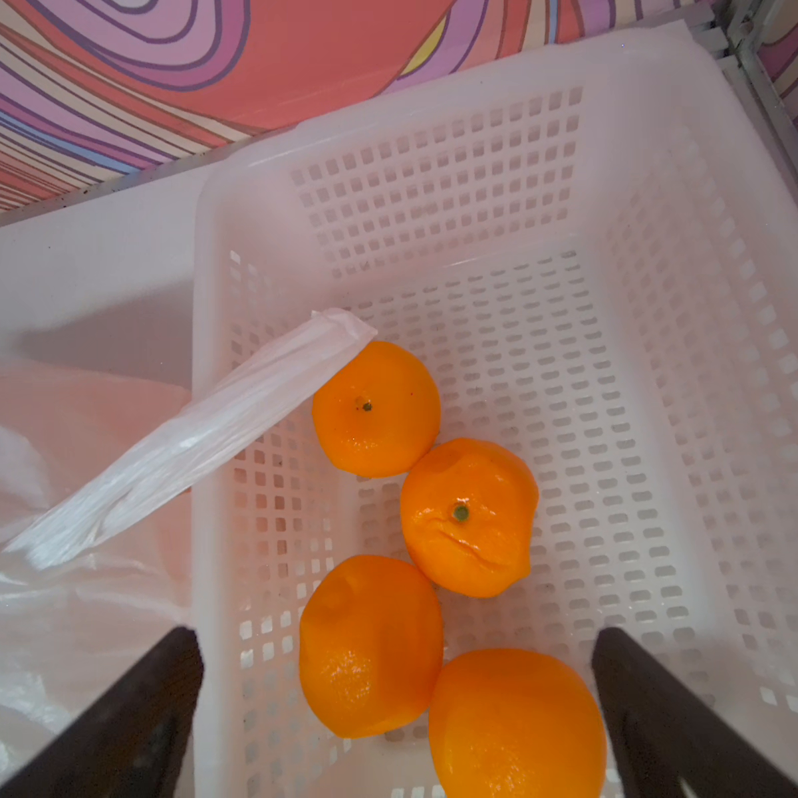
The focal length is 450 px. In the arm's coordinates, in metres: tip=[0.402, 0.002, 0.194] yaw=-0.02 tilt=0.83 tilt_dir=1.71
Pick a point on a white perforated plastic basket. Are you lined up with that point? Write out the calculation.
White perforated plastic basket: at (745, 415)
Spot straight below the gripper: (447, 603)
Offset right in the image: about 0.142 m
Offset up in the image: about 0.081 m
Image right, in the arm's axes = (cos(yaw), sin(yaw)) = (cos(-0.02), sin(-0.02)) = (1.000, -0.020)
Image up, in the arm's axes = (-sin(yaw), cos(yaw)) = (0.020, 1.000)
Move = offset right * image right + offset up * image up = 0.142 * (1.000, -0.020) + 0.081 * (0.020, 1.000) = (0.144, 0.078) m
Target = tip + move = (0.402, 0.002) + (0.144, 0.078) = (0.546, 0.080) m
Distance to move = sqrt(0.144^2 + 0.078^2) = 0.164 m
Lined up (within 0.02 m)? 0.164 >= 0.02, so no
